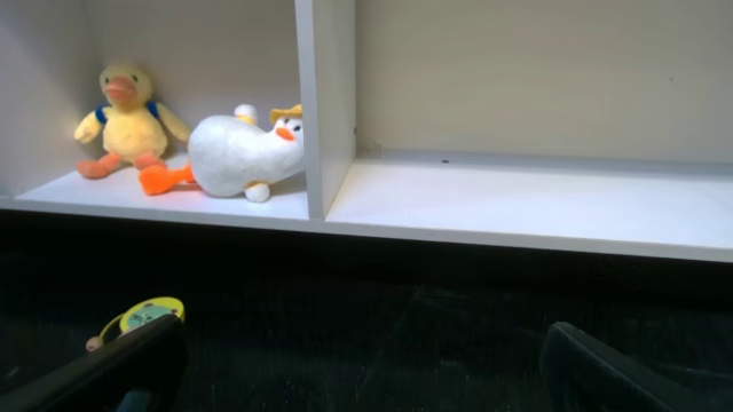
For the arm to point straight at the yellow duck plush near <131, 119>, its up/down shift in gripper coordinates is 1.4 in down.
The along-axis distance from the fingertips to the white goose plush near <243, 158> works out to 9.5 in.
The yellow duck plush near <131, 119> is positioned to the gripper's left.
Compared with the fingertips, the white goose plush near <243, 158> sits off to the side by 4.5 in left.
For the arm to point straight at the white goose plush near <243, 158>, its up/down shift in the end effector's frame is 1.8 in down.
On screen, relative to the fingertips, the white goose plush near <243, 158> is higher.
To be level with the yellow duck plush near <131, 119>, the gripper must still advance 13.3 in.
